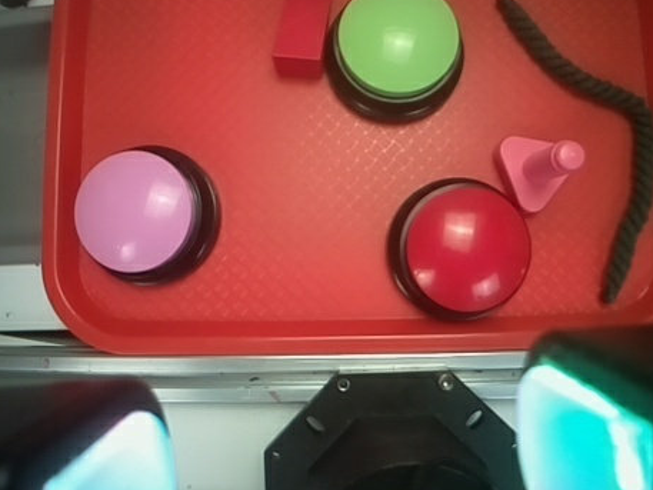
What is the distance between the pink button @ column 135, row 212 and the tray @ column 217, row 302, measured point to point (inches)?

approx. 2.8 in

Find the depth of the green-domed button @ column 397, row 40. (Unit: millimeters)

approx. 275 mm

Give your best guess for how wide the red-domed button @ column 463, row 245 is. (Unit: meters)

approx. 0.075 m

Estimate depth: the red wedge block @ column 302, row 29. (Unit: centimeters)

approx. 29.1 cm

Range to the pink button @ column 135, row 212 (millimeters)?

approx. 266 mm

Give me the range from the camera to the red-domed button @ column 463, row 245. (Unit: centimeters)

approx. 26.3 cm

